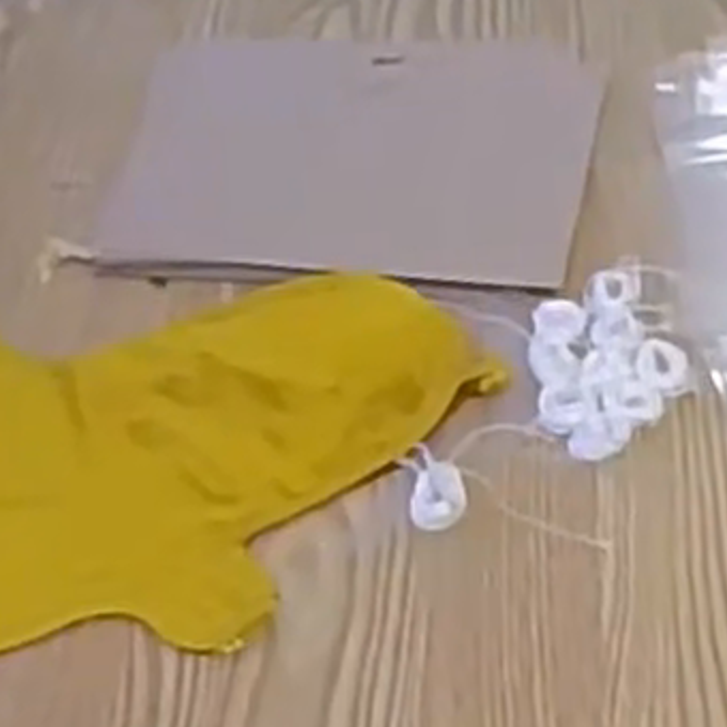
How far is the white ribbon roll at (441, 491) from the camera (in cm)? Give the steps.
Edges: (433, 458), (433, 533)
Real span: about 2.6 cm
Apparent span = 533 - 458 = 75 px
Focal length: about 1640 px
Depth = focal length * real span / apparent span = 1640 * 2.6 / 75 = 56.9 cm
